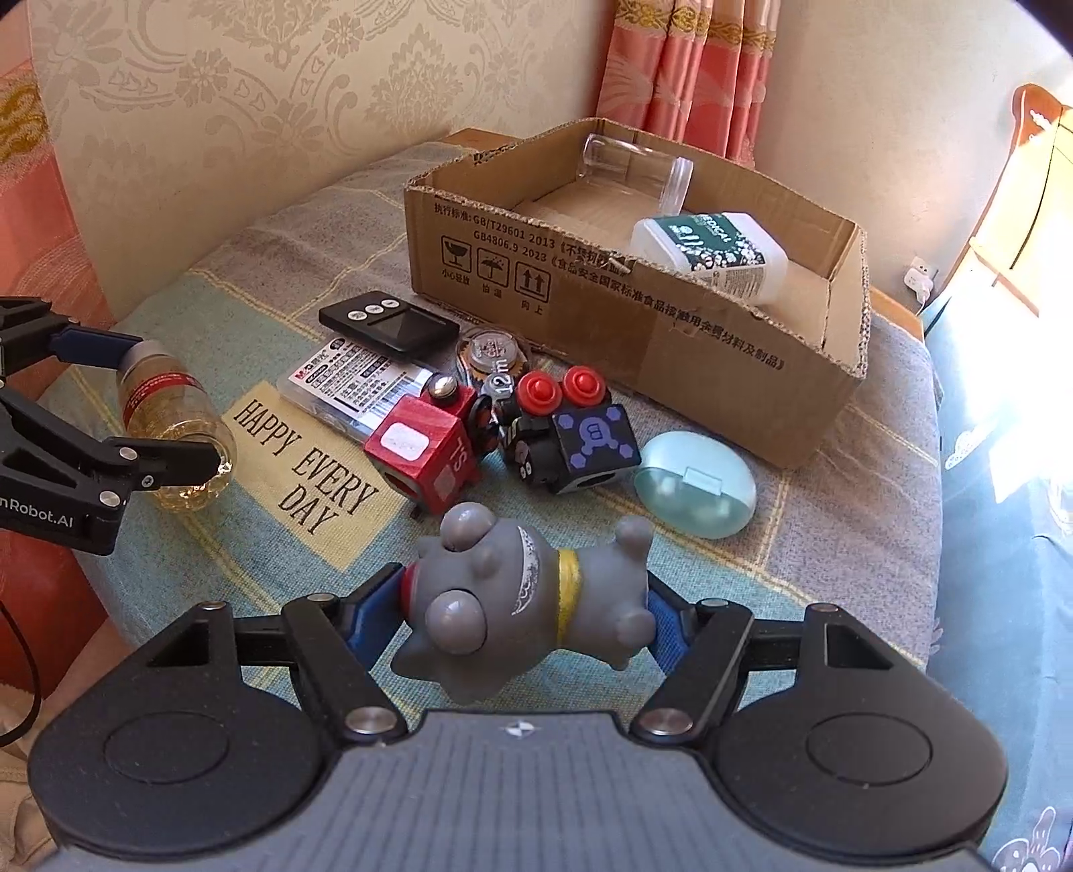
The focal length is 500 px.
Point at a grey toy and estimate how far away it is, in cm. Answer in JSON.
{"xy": [489, 597], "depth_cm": 11.4}
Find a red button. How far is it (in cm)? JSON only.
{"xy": [583, 386], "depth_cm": 21.3}
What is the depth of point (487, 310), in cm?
27.5
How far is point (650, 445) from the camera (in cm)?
22.3
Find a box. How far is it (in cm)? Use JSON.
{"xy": [765, 379], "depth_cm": 20.5}
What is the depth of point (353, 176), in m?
0.407
